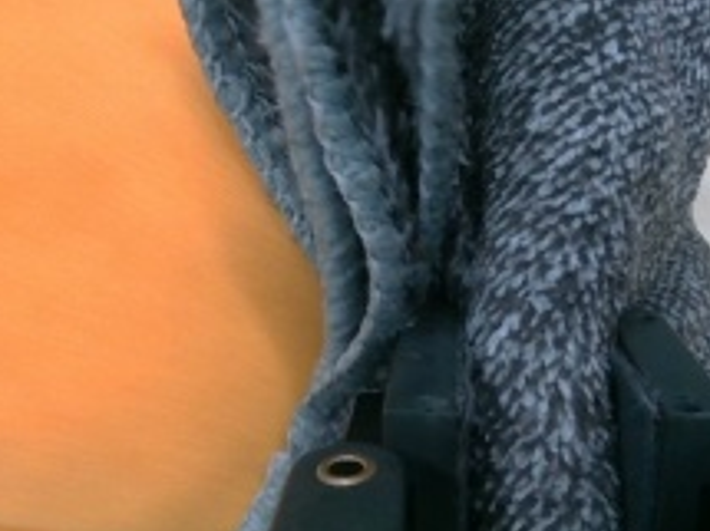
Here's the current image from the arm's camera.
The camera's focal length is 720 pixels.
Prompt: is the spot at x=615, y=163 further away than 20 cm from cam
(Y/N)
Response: N

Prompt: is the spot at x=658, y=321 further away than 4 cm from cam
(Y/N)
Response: Y

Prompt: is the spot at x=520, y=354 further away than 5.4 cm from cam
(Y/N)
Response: Y

